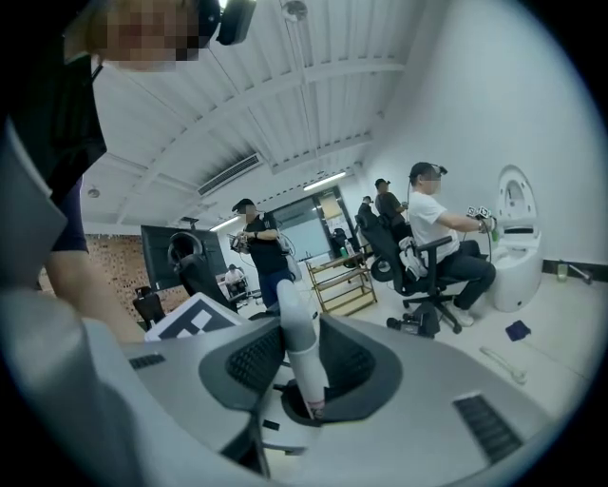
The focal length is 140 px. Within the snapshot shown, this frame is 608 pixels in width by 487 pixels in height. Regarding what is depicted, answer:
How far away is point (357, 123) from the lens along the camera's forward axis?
7.643 feet

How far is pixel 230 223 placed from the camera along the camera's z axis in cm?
465.8

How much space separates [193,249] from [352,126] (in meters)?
3.41

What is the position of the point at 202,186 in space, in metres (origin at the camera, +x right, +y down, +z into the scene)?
(-1.910, -1.037, 2.349)

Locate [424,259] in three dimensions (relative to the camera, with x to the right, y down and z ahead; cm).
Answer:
(96.1, 14.5, 92.5)

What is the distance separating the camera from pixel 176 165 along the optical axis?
5.837ft

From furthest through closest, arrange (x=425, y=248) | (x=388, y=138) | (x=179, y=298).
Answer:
(x=179, y=298)
(x=388, y=138)
(x=425, y=248)

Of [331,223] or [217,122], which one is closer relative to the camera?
[217,122]

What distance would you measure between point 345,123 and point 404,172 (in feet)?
4.87

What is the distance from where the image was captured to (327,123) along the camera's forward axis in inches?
86.23

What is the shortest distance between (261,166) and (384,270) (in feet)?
8.46

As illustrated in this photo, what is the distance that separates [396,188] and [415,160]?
3.016 feet

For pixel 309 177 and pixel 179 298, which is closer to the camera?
pixel 179 298

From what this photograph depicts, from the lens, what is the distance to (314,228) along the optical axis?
15.346 ft

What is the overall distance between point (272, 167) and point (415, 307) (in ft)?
11.63

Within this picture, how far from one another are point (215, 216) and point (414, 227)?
4.53 metres

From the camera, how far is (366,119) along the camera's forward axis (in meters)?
2.25

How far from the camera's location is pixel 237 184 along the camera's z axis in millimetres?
2733

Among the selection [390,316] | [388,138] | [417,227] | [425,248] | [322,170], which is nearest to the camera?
[425,248]

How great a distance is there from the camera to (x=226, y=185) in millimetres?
2563

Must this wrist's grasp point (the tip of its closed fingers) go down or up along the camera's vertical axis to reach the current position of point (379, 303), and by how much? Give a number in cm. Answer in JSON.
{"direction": "down", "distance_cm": 72.9}

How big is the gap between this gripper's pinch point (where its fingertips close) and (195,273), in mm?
721

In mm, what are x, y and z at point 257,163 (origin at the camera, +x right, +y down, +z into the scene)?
(-769, -1352, 2267)

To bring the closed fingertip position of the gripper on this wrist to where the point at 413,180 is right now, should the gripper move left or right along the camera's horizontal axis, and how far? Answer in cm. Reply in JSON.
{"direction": "right", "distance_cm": 86.6}

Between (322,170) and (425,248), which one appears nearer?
(425,248)

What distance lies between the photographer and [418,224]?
85.3cm

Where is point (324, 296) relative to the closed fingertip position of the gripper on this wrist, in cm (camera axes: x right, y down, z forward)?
(39.3, 90.8, 226.7)
